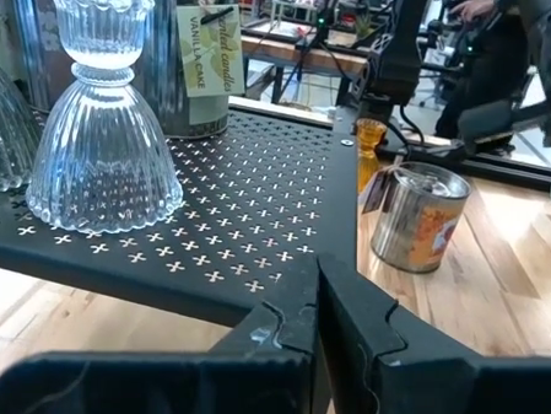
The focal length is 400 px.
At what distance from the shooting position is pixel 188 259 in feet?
0.522

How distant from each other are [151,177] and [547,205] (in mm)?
623

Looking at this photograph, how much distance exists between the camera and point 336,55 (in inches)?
59.97

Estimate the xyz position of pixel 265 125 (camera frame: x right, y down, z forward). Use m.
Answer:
(-0.008, -0.062, 0.307)

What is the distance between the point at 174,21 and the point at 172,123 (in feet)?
0.199

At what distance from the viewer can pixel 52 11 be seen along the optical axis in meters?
0.244

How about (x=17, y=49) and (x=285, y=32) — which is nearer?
(x=17, y=49)

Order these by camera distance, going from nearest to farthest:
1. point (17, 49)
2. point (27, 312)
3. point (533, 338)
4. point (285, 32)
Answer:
1. point (17, 49)
2. point (27, 312)
3. point (533, 338)
4. point (285, 32)

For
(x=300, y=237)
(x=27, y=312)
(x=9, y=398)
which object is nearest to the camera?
(x=9, y=398)

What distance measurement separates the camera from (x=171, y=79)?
0.241 m

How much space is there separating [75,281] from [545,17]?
35.0 centimetres

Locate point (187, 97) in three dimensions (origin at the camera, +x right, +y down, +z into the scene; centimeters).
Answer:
(-5.5, -6.8, 24.9)

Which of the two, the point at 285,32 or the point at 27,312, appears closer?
the point at 27,312

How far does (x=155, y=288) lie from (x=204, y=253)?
0.026m

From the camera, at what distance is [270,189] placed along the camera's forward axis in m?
0.219

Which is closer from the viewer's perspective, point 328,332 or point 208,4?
point 328,332

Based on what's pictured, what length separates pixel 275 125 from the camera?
0.310 metres

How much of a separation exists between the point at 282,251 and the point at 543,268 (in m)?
0.403

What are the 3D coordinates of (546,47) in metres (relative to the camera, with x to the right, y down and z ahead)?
(0.198, -0.117, 0.286)

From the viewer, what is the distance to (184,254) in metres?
0.162

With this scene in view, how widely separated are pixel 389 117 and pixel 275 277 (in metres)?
0.536

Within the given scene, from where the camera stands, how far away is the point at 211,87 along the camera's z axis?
0.245m

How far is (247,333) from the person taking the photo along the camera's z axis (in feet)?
0.212
